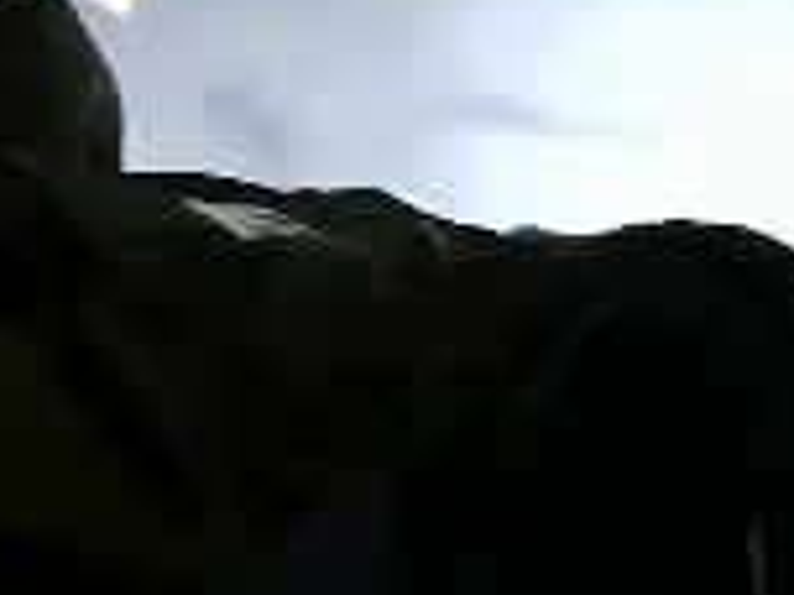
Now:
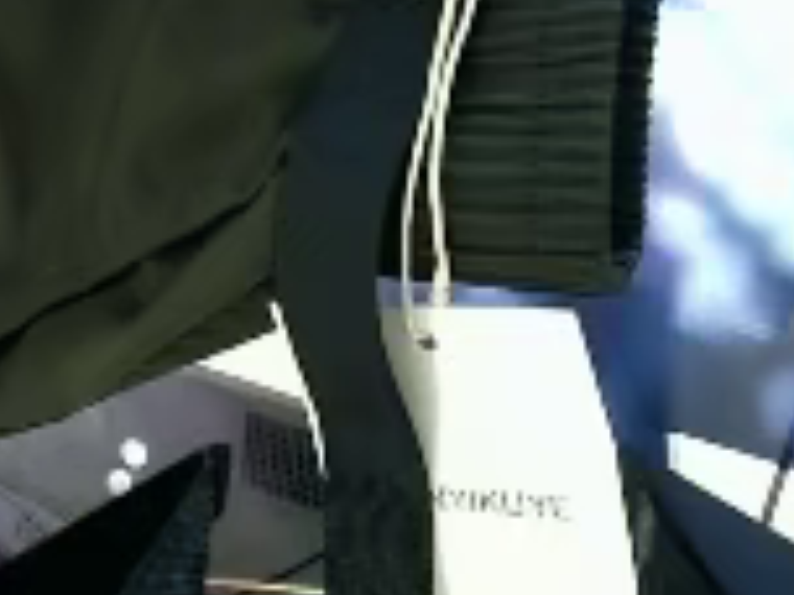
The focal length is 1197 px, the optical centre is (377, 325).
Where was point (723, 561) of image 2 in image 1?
on the gripper
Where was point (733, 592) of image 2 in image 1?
on the gripper
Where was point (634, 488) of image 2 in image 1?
on the gripper
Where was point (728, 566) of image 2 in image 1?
on the gripper
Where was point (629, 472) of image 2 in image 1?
on the gripper
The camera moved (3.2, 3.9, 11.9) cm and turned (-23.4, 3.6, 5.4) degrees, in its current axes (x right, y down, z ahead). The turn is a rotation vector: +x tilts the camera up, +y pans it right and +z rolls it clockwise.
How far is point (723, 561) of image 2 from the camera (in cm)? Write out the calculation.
Same point in image 1: it moves with the camera, so can't triangulate
Estimated depth ≈ 12.8 cm
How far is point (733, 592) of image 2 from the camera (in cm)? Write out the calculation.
Same point in image 1: it moves with the camera, so can't triangulate
Estimated depth ≈ 12.4 cm
